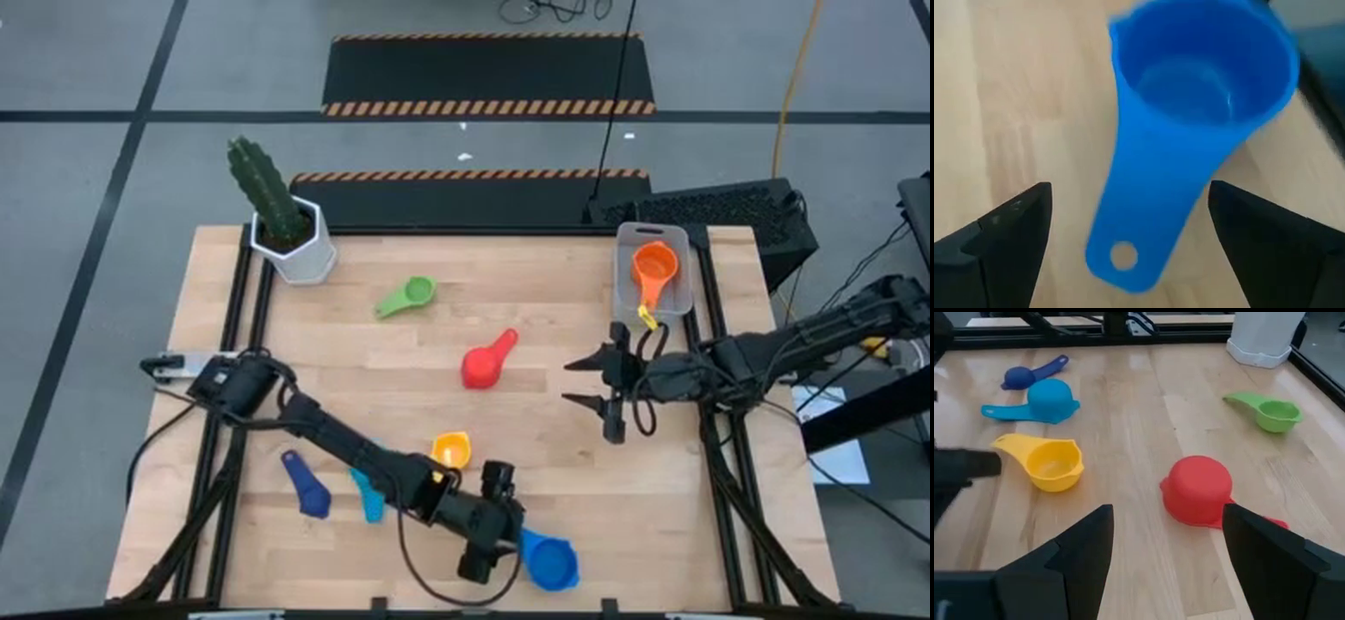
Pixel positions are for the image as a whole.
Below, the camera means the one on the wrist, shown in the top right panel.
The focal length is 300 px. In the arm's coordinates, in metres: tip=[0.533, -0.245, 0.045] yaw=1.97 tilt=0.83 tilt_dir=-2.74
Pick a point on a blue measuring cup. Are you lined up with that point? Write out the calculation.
Blue measuring cup: at (1188, 144)
Where the gripper would land if it went straight down: (1130, 200)
Offset right in the image ≈ 0.022 m
Offset up in the image ≈ 0.018 m
Image right, in the arm's axes = (cos(yaw), sin(yaw)) = (cos(1.97), sin(1.97)) = (-0.389, 0.921)
Image up, in the arm's axes = (-sin(yaw), cos(yaw)) = (-0.921, -0.389)
Move = offset right * image right + offset up * image up = 0.022 * (-0.389, 0.921) + 0.018 * (-0.921, -0.389) = (-0.025, 0.013) m
Goal = tip + move = (0.533, -0.245) + (-0.025, 0.013) = (0.508, -0.232) m
Distance to move = sqrt((-0.025)^2 + 0.013^2) = 0.028 m
Lined up (within 0.02 m)? 0.028 >= 0.02, so no
